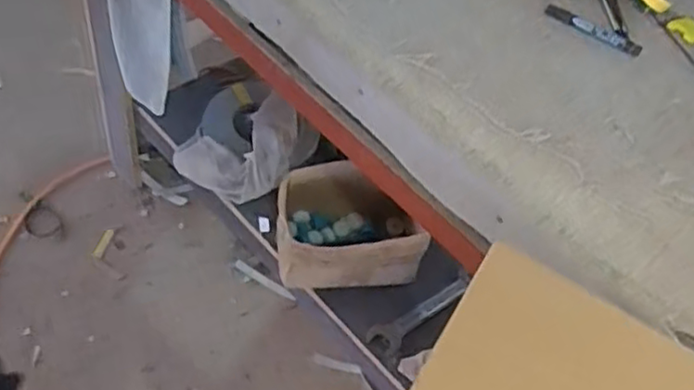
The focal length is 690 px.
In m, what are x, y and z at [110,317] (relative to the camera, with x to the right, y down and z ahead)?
(-0.532, 0.275, 1.559)

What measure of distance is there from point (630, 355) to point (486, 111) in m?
0.314

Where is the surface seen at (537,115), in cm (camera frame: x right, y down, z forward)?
(21.8, -9.1, 79.1)

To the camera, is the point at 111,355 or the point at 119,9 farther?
the point at 111,355

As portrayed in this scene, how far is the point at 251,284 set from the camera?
5.351 feet

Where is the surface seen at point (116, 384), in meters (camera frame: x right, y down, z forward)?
(-0.503, 0.414, 1.507)

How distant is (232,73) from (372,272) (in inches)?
21.61

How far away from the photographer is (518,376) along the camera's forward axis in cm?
56.9

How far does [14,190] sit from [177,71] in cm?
58.1

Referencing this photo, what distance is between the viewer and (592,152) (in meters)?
0.779

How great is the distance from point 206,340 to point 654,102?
43.22 inches

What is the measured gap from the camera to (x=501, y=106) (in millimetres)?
790

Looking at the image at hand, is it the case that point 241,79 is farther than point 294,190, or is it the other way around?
point 241,79

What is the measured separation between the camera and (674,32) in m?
0.915

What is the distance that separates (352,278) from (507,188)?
573 mm

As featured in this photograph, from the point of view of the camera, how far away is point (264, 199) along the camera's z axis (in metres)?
1.369

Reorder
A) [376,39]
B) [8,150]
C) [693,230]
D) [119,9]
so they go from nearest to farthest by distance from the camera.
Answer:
1. [693,230]
2. [376,39]
3. [119,9]
4. [8,150]

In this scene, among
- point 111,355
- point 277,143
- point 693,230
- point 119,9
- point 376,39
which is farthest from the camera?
point 111,355

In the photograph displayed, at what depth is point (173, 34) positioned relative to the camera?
1242 millimetres

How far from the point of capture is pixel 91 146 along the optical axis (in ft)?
5.891

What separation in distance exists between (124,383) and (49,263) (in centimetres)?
33.6

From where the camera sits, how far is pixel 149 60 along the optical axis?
129.8cm

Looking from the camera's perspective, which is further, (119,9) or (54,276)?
(54,276)
